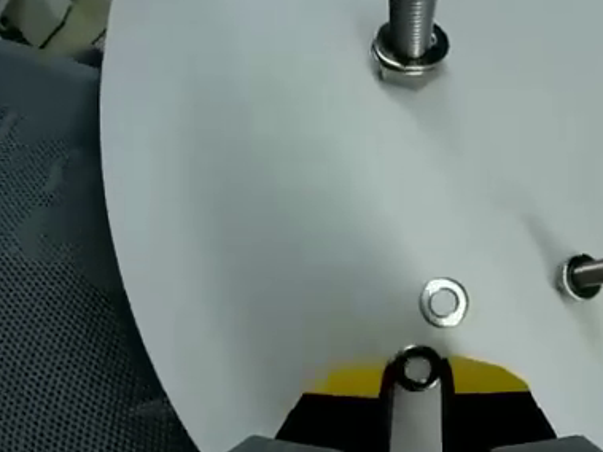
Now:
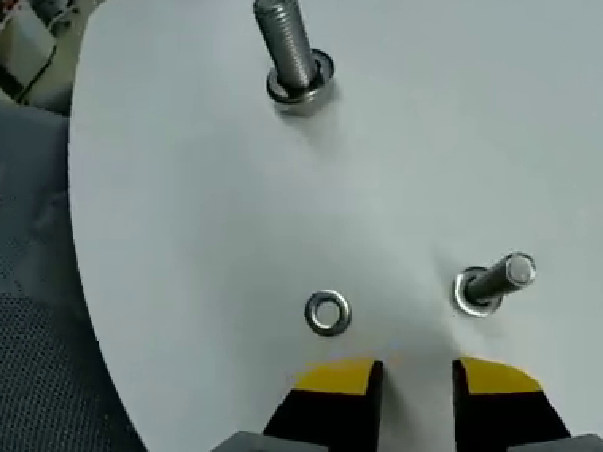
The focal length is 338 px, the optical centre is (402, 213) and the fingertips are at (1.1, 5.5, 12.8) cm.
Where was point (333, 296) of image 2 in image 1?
[451, 284]
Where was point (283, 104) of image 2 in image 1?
[394, 72]
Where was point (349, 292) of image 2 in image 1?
[464, 278]
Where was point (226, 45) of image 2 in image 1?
[292, 6]
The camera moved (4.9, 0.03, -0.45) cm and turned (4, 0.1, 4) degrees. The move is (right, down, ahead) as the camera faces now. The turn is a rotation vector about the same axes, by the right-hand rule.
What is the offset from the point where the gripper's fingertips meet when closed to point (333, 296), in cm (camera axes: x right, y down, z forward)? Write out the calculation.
Same point in image 1: (451, 284)
Lens distortion: small
Without the rotation = (451, 284) rotated by (-4, -0.1, -4) degrees = (457, 305)
Disparity in x = 457 - 333 = 124 px
Pixels from centre = 457 - 402 = 55 px
Depth = (focal length * move right - pixels from centre * move ahead) / disparity = (338 * 4.9 - 55 * (-0.45)) / 124 = (1656.2 - (-24.75)) / 124 = 1680.95 / 124 = 13.6 cm
Right of the camera = (x - centre x) * depth / focal length = (333 - 402) * 13.6 / 338 = -2.8 cm
Down from the camera = (y - centre y) * depth / focal length = (296 - 213) * 13.6 / 338 = 3.3 cm
Offset = (right, down, depth) - fingertips = (-2.8, 3.3, 13.6) - (1.1, 5.5, 12.8) = (-3.9, -2.2, 0.8) cm
Between the fingers? no
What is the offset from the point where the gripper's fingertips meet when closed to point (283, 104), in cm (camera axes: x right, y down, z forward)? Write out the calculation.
Same point in image 1: (394, 72)
Lens distortion: too large to triangulate
Depth: about 15.6 cm
Right of the camera: about -5.9 cm
Down from the camera: about -5.5 cm
Offset = (right, down, depth) - fingertips = (-5.9, -5.5, 15.6) - (1.1, 5.5, 12.8) = (-7.0, -11.0, 2.8) cm
Between the fingers? no
